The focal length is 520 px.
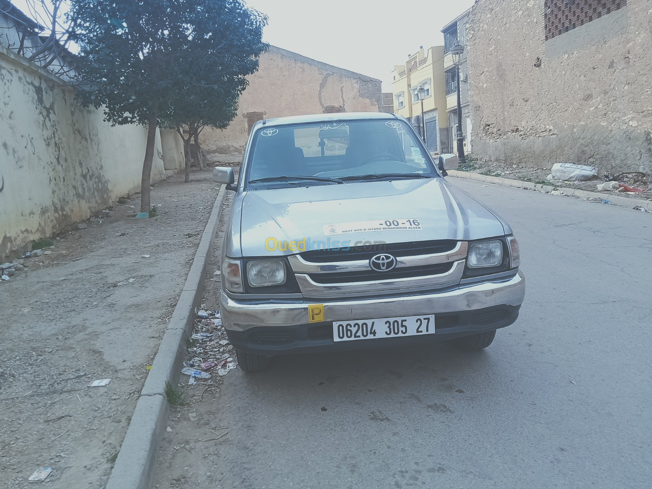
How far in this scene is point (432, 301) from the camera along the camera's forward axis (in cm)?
293

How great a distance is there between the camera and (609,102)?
12617 mm

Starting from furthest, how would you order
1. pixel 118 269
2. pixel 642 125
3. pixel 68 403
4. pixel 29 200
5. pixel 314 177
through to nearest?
pixel 642 125 > pixel 29 200 > pixel 118 269 > pixel 314 177 > pixel 68 403

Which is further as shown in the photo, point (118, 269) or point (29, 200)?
point (29, 200)

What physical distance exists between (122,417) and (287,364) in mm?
1140

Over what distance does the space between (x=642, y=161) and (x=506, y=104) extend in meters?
6.61

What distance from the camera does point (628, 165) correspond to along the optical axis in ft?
40.5

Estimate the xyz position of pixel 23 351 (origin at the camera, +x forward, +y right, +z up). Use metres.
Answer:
(4.05, -2.35, -0.83)

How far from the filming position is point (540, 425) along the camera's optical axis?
108 inches

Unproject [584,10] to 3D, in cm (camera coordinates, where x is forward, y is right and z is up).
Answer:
(1304, 647, 585)

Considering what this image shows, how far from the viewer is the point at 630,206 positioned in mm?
9828

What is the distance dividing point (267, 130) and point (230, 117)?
18.0 meters

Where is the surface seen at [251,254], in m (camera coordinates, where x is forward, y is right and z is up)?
(2.96, -0.42, -0.06)

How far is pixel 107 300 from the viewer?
5.29 metres

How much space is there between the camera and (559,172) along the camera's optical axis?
13570 millimetres

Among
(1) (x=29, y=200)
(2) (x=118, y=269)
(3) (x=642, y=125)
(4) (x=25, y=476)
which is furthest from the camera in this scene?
(3) (x=642, y=125)

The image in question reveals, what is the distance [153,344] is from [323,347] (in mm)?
1739

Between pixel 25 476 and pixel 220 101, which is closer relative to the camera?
pixel 25 476

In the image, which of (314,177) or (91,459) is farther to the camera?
(314,177)

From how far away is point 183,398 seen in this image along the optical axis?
10.8 ft

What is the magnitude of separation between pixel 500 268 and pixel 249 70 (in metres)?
10.9

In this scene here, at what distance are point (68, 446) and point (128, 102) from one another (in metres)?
9.43

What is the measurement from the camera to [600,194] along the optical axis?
10.9m
